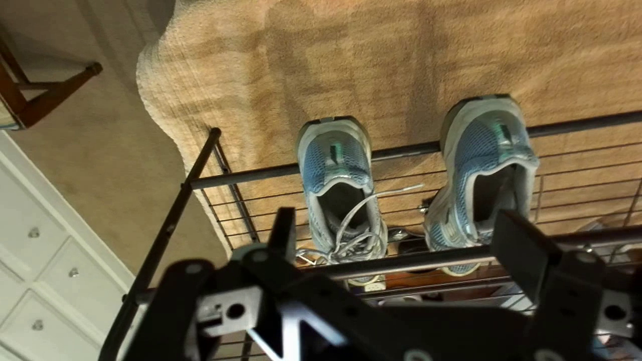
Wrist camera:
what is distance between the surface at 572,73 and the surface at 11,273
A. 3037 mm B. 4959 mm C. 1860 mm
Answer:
C
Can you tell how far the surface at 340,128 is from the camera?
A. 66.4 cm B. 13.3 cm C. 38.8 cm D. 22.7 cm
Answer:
C
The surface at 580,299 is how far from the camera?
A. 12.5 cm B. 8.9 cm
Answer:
B
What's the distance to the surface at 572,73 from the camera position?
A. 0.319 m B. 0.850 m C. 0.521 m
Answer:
C
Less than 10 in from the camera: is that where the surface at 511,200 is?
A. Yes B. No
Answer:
B
